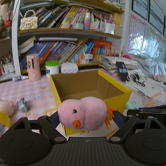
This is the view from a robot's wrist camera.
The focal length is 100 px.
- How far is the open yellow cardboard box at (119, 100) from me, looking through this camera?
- 29.3 centimetres
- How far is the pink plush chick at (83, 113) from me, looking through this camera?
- 11.3 centimetres
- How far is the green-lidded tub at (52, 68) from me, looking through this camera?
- 58.0 centimetres
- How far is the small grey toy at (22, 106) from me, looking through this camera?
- 31.1 centimetres
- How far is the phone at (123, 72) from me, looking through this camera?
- 65.1 centimetres
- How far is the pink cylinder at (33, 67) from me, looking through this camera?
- 52.1 centimetres
